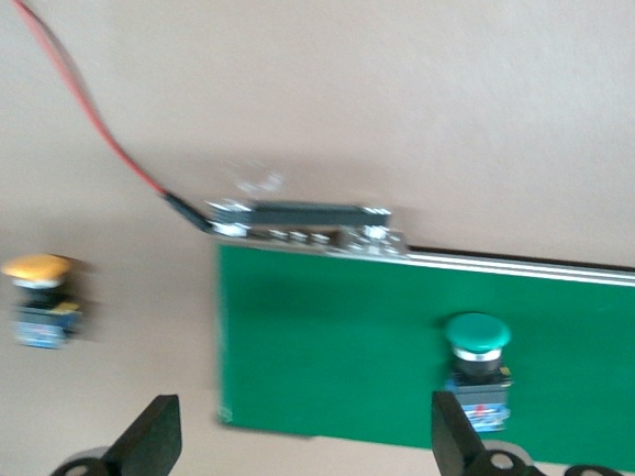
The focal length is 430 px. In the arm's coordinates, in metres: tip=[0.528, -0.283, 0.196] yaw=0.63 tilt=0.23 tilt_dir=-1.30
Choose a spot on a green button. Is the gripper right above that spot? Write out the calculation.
Green button: pixel (475, 332)
Spot straight below the gripper: (335, 273)
Gap right in the picture ≈ 0.094 m
Gap up in the picture ≈ -0.038 m
Picture right, in the arm's axes = (cos(yaw), sin(yaw)) = (cos(0.63), sin(0.63)) = (0.808, 0.589)
Picture up, in the arm's axes = (-sin(yaw), cos(yaw)) = (-0.589, 0.808)
Move = gap right × picture right + gap up × picture up = 0.094 × (0.808, 0.589) + (-0.038) × (-0.589, 0.808) = (0.098, 0.025) m
Target = tip + move = (0.528, -0.283) + (0.098, 0.025) = (0.626, -0.258) m
Length of the move = √(0.098² + 0.025²) = 0.101 m
Lined up (within 0.02 m)? 0.101 ≥ 0.02, so no
